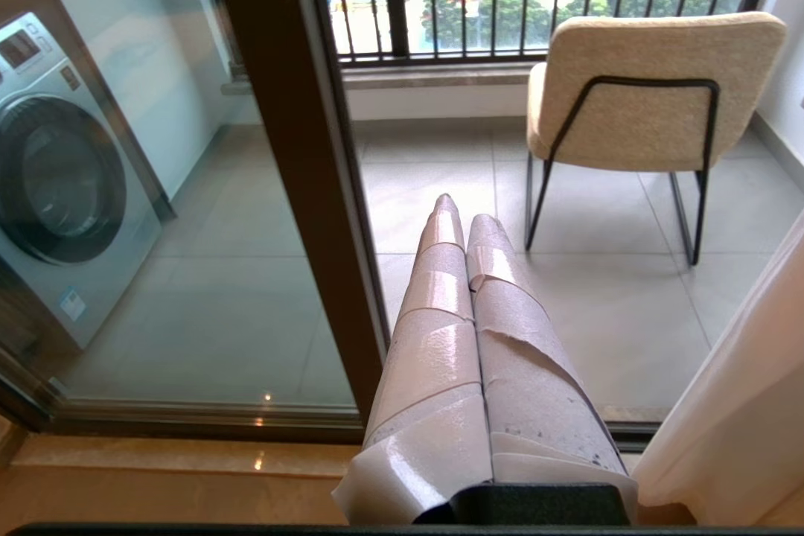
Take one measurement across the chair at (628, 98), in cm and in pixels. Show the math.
Physical size ≈ 59.1 cm
Edges: (539, 63), (737, 142)
Size in pixels = sqrt((737 - 539)^2 + (142 - 63)^2) = 213 px
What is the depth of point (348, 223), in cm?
68.0
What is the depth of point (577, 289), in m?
1.60
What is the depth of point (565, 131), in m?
1.39
